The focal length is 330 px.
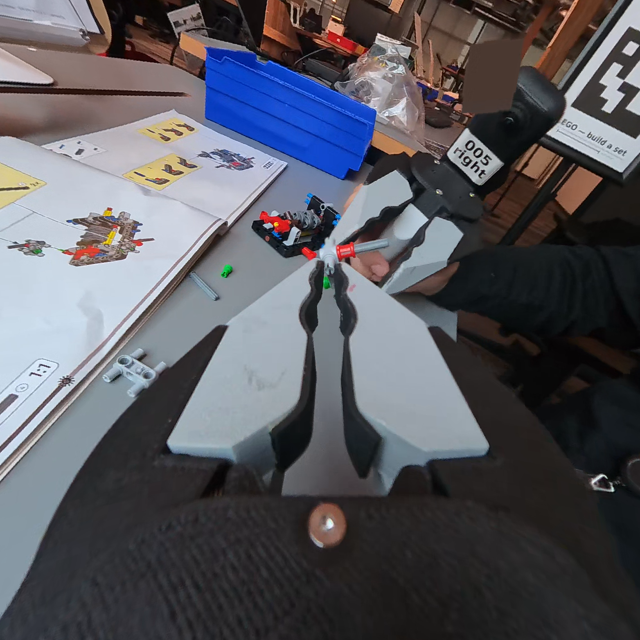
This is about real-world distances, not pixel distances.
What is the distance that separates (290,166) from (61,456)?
492mm

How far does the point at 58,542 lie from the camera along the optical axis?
5.6 centimetres

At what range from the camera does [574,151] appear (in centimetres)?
69.0

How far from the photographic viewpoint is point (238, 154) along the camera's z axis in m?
0.472

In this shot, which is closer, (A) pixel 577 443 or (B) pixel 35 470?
(B) pixel 35 470

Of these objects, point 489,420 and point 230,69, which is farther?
point 230,69

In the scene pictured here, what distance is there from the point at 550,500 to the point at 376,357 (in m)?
0.043

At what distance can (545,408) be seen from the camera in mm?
319

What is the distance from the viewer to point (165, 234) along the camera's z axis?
10.78 inches

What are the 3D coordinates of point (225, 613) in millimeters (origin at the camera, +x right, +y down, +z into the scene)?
(-12, 37, 45)

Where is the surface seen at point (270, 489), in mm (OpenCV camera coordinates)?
(-23, 81, 169)

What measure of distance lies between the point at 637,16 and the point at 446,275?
2.520 ft

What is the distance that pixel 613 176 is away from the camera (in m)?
0.686

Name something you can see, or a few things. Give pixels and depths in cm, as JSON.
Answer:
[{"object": "small grey-and-red axle assembly", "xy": [342, 251], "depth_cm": 15.7}, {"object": "bin", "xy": [286, 114], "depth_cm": 51.7}, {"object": "connector", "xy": [134, 369], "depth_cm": 19.0}, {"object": "partial build", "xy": [297, 231], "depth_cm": 33.0}, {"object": "pin", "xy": [226, 270], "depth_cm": 28.0}, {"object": "open manual", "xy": [65, 242], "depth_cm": 23.7}]

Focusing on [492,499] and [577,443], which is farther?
[577,443]

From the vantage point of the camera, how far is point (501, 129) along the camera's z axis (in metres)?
0.216

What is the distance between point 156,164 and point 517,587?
43.4 centimetres

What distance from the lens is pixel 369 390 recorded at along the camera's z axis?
0.077 metres
